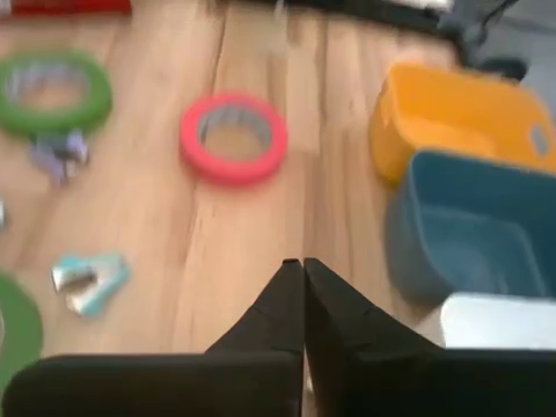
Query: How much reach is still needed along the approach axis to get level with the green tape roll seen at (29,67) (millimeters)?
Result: approximately 339 millimeters
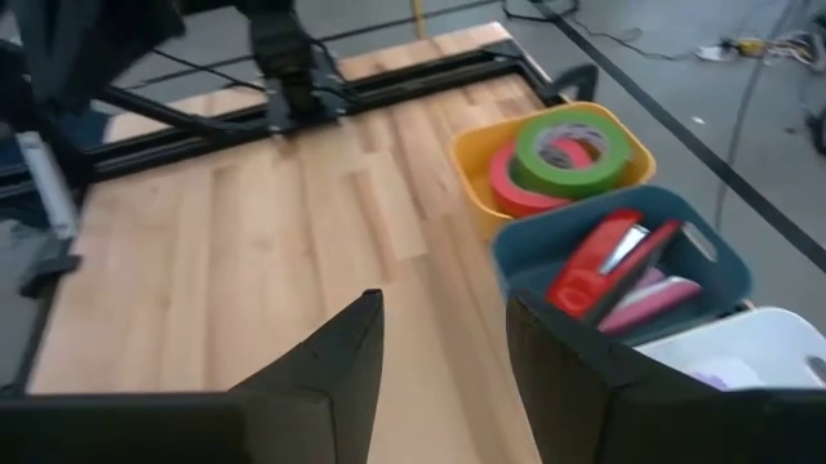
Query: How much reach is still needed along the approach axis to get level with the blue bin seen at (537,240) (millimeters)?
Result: approximately 318 millimeters
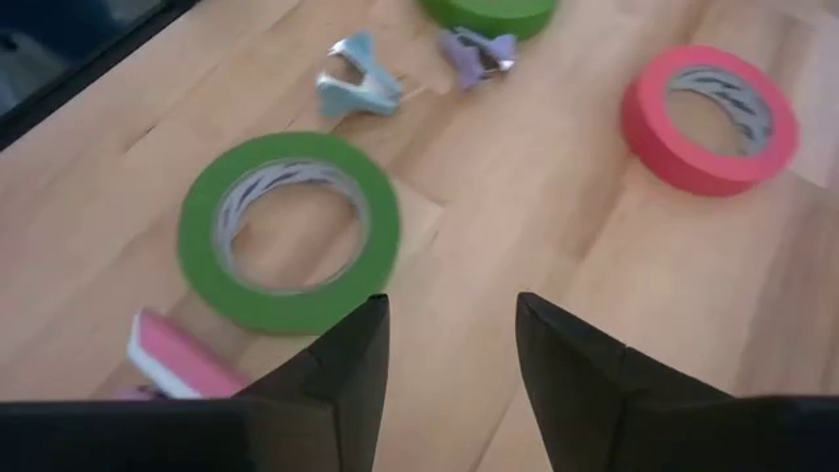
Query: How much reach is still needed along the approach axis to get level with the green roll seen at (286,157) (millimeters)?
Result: approximately 154 millimeters
